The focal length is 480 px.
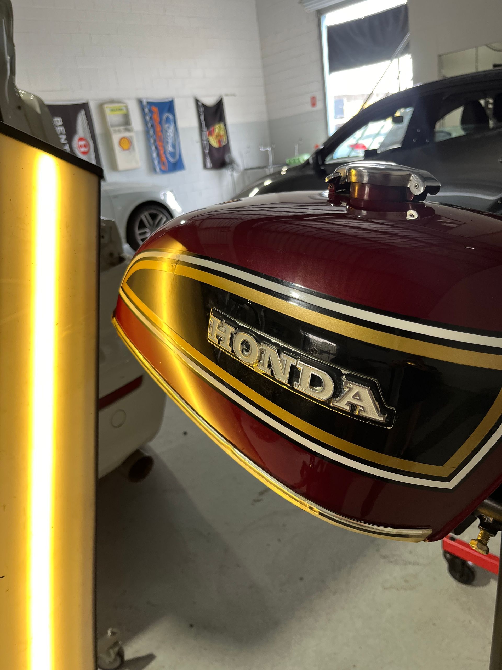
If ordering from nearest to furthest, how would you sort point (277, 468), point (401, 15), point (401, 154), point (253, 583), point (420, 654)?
point (277, 468), point (420, 654), point (253, 583), point (401, 154), point (401, 15)

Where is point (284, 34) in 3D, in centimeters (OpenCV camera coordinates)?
(53, -480, 763)

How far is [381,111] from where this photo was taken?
254cm

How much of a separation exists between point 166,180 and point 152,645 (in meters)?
6.66

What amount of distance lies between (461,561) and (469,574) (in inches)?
1.3

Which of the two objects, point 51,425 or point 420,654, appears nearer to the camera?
point 51,425

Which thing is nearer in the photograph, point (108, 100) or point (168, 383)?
point (168, 383)

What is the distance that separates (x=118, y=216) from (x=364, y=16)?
4825 mm

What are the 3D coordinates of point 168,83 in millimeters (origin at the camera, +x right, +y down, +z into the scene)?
(-1190, -3626, 6875)

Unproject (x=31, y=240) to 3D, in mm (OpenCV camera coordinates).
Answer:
(-303, -130, 658)

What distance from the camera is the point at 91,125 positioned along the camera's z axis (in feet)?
19.9

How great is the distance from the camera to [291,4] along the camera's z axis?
7.43 m

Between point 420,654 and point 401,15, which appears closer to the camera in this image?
point 420,654

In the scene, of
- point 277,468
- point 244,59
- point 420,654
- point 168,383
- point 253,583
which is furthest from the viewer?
point 244,59

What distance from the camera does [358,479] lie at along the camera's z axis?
21.6 inches

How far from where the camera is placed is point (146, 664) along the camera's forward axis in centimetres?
109

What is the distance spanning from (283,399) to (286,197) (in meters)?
0.39

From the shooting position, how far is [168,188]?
243 inches

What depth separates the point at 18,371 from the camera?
2.10ft

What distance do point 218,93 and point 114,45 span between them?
1.80 metres

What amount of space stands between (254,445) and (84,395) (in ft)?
0.97

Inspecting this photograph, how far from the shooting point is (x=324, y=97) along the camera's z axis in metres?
7.45

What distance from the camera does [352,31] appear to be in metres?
6.88
